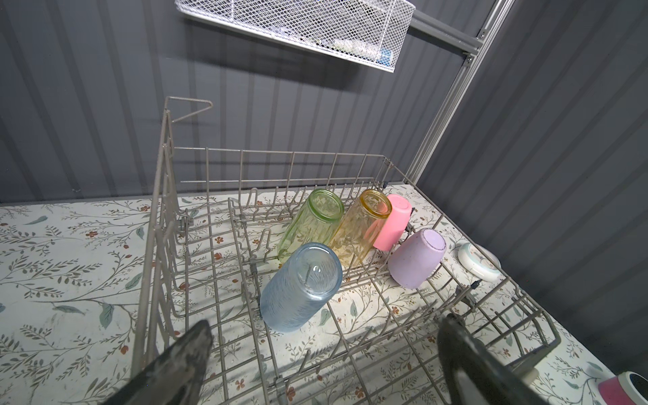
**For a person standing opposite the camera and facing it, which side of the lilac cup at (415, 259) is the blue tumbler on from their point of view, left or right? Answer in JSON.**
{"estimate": "right"}

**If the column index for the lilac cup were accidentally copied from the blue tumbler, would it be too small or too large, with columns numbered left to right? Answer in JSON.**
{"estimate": "too small"}

